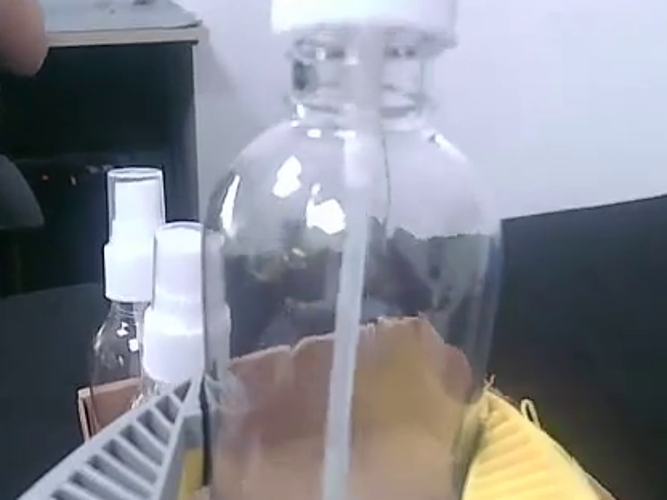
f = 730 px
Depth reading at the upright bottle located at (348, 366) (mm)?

96 millimetres

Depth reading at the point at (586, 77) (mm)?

906 millimetres

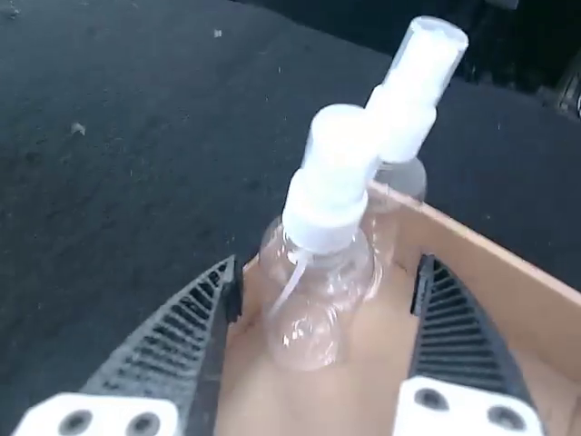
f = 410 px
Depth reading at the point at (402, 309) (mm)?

218 millimetres

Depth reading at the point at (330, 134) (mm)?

104 millimetres

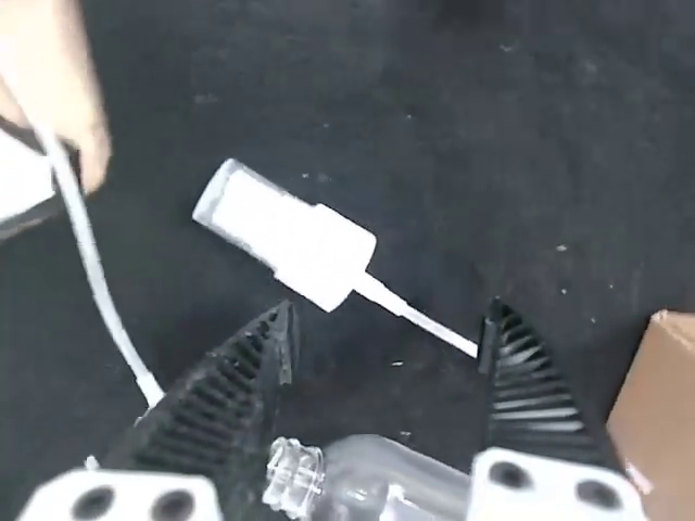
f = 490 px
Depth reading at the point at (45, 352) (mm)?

149 millimetres

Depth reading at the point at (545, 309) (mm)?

151 millimetres

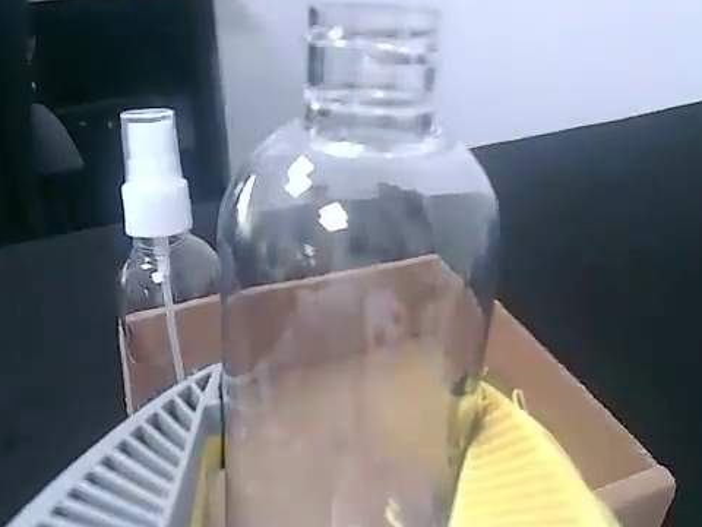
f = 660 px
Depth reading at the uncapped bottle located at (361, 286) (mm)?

87 millimetres

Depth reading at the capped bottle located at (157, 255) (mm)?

235 millimetres

